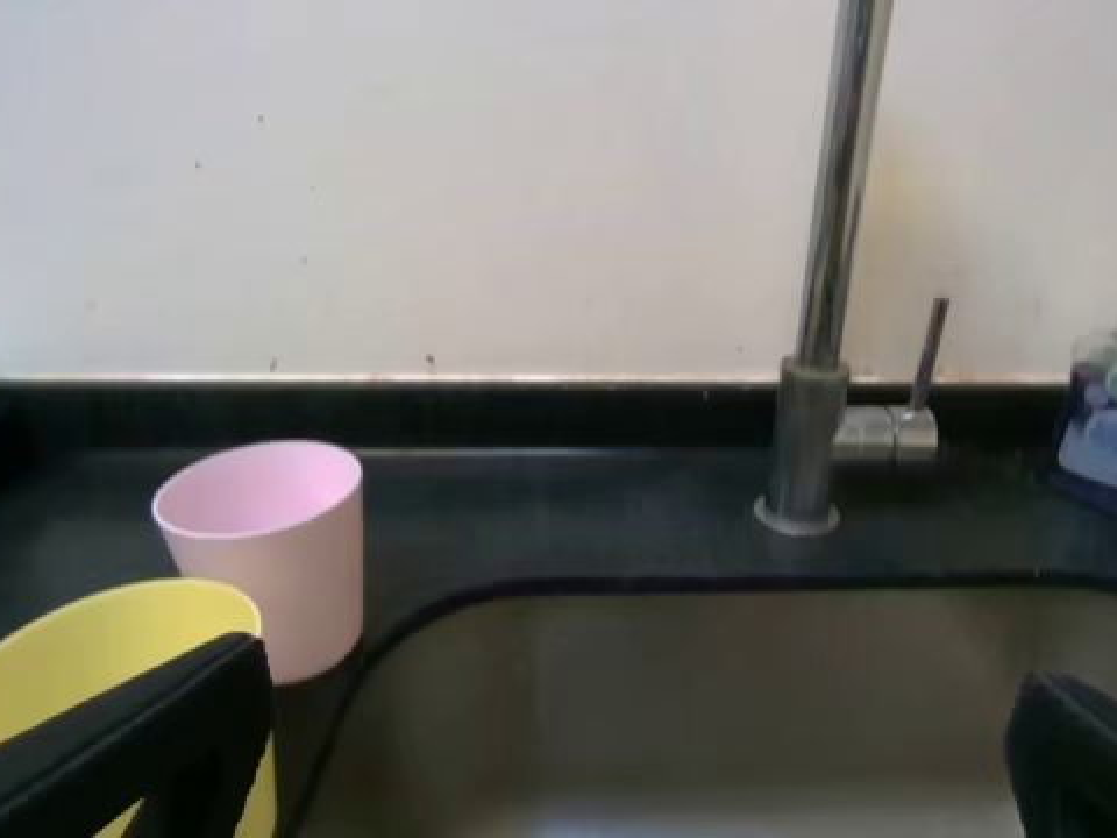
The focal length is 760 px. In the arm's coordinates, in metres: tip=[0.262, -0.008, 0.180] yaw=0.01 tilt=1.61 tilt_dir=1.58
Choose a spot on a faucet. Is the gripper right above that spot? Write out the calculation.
Faucet: at (843, 233)
Spot straight below the gripper: below the picture
Gap right in the picture ≈ 0.093 m
Gap up in the picture ≈ 0.296 m
Picture right, in the arm's axes = (cos(yaw), sin(yaw)) = (cos(0.01), sin(0.01)) = (1.000, 0.010)
Picture up, in the arm's axes = (-sin(yaw), cos(yaw)) = (-0.010, 1.000)
Move = gap right × picture right + gap up × picture up = 0.093 × (1.000, 0.010) + 0.296 × (-0.010, 1.000) = (0.090, 0.297) m
Goal = tip + move = (0.262, -0.008) + (0.090, 0.297) = (0.352, 0.289) m
Distance to move = √(0.090² + 0.297²) = 0.310 m
Lined up (within 0.02 m)? 0.310 ≥ 0.02, so no
